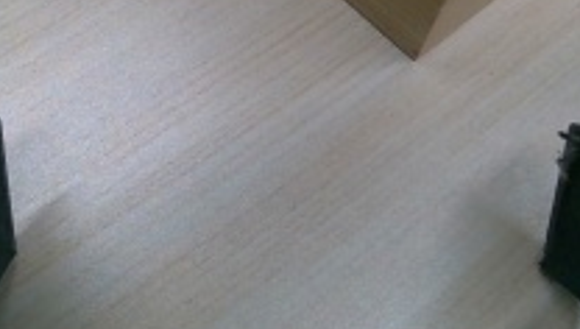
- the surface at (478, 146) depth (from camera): 111 mm
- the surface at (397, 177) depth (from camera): 107 mm
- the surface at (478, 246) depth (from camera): 103 mm
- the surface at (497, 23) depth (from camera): 122 mm
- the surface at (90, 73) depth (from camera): 110 mm
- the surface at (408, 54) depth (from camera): 117 mm
